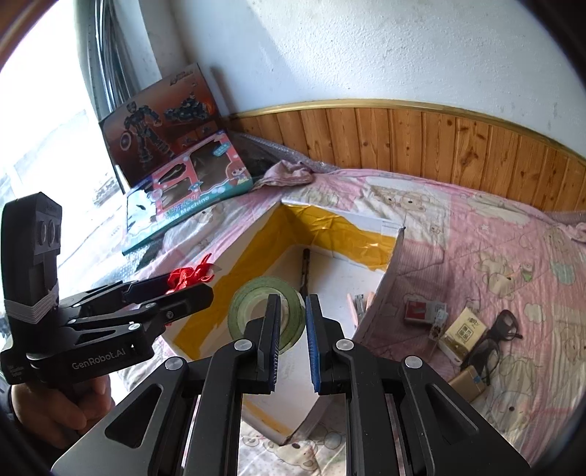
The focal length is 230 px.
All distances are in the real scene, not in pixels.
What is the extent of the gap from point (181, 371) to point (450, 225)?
54.3cm

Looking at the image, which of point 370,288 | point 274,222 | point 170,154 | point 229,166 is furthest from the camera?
point 170,154

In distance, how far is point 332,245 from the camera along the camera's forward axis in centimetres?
41.8

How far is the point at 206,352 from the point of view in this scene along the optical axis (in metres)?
0.335

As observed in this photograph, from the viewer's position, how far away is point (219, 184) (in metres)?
0.640

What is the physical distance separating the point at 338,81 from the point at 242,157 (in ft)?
1.433

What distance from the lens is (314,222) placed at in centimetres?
39.9

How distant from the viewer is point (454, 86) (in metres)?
0.326

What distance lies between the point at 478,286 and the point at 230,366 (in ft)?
1.406

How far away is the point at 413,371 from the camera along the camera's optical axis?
60 mm

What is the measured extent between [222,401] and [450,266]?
438 mm

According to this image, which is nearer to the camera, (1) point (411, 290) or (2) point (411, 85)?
(1) point (411, 290)

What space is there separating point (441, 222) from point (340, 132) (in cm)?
38.0

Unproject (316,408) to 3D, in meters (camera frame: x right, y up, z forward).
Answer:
(0.026, -0.157, 0.171)

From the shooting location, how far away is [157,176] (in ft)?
2.319

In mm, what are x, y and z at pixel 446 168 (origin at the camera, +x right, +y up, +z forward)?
(422, 200, 480)

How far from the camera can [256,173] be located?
30.10 inches

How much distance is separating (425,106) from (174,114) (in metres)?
0.812

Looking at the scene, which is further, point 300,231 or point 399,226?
point 300,231

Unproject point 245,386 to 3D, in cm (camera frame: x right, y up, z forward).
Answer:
(-1.5, -4.9, 6.5)

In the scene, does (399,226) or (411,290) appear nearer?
(399,226)

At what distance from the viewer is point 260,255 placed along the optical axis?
407 mm

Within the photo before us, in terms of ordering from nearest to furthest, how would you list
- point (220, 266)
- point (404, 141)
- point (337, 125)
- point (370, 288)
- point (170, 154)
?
point (220, 266) → point (370, 288) → point (404, 141) → point (337, 125) → point (170, 154)
